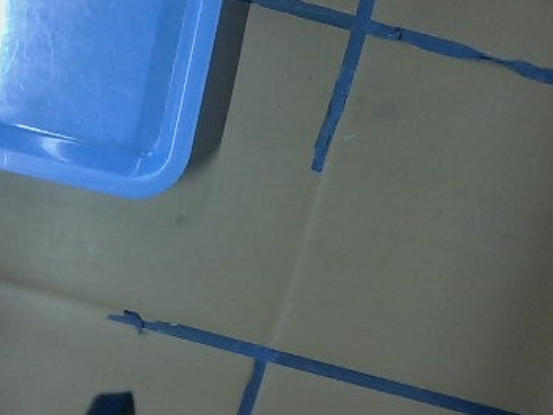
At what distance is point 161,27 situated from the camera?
0.470 metres

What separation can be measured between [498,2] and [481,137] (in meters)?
0.089

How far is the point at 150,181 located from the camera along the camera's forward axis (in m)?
0.461

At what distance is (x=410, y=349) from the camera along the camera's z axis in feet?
1.709

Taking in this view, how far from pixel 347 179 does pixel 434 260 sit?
3.24 inches

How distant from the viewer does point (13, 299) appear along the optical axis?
0.527m

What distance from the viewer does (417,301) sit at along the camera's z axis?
1.675 ft

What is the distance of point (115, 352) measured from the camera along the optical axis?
1.750ft

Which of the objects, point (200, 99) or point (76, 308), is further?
point (76, 308)

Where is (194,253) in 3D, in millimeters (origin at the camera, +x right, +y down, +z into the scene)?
(-57, 32, 511)

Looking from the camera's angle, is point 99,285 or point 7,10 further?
point 99,285

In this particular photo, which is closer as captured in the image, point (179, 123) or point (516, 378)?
point (179, 123)

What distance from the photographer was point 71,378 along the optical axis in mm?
541

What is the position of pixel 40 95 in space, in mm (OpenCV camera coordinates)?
(-157, -75, 484)

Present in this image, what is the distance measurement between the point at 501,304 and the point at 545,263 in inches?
1.63

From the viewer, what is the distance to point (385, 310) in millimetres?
514

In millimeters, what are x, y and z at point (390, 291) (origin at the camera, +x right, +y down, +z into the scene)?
(79, 58, 510)

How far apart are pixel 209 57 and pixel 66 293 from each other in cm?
20.1

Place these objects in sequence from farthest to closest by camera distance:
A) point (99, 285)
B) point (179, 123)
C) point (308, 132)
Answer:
point (99, 285), point (308, 132), point (179, 123)

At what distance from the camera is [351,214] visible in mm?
497

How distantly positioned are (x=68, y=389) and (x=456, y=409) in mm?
279

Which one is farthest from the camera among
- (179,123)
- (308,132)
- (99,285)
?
(99,285)

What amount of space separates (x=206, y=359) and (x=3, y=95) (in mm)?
229
